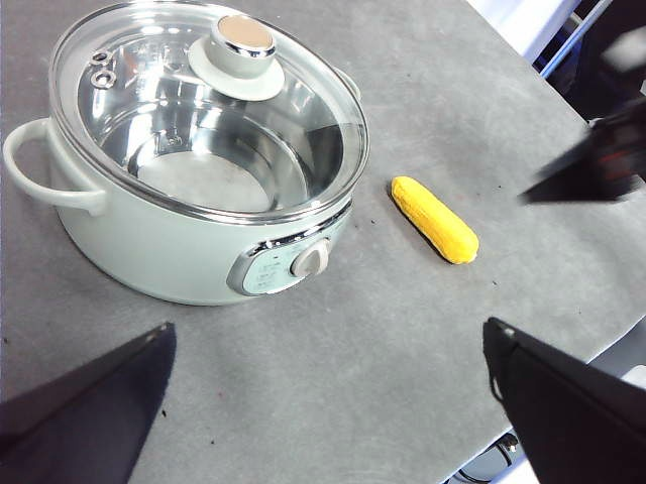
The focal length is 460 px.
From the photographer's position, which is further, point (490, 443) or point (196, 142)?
point (196, 142)

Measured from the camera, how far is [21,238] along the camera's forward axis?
1.246 feet

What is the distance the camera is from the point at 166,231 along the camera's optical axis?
30.1 cm

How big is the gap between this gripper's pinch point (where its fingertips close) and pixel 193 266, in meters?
0.22

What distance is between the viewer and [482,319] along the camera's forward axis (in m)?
0.52

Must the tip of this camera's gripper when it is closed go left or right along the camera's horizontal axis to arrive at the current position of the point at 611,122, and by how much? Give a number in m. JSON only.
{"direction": "right", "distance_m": 0.186}

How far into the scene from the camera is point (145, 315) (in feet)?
1.25

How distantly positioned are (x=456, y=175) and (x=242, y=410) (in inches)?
17.49

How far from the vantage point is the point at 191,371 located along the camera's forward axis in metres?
0.37

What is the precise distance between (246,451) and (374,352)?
0.490ft

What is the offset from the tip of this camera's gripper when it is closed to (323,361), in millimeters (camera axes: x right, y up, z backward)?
(-6, -81, -282)

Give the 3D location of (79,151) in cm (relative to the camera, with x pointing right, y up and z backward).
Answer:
(-15.6, 5.7, -28.6)

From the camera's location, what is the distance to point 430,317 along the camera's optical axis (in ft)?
1.61

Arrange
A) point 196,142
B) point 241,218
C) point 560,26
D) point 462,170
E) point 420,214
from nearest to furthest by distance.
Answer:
point 241,218 < point 196,142 < point 420,214 < point 462,170 < point 560,26

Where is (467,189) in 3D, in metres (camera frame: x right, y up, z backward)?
(0.193, 0.075, -0.645)

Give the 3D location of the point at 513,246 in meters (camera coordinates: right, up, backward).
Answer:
(0.241, -0.005, -0.608)

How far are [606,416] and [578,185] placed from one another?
0.27 metres

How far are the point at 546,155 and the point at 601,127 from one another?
0.50m

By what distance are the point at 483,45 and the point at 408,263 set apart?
0.64 m

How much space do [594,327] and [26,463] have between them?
0.63 meters

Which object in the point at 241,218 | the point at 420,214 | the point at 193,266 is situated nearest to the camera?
the point at 241,218

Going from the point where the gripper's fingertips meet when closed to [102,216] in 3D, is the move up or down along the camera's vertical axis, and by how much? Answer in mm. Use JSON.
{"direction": "up", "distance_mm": 45}

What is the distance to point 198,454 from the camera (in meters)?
0.34

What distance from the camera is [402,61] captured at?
30.93 inches

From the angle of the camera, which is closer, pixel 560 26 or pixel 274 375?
pixel 274 375

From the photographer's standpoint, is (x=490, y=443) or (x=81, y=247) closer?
(x=81, y=247)

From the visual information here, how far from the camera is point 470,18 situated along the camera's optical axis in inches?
39.41
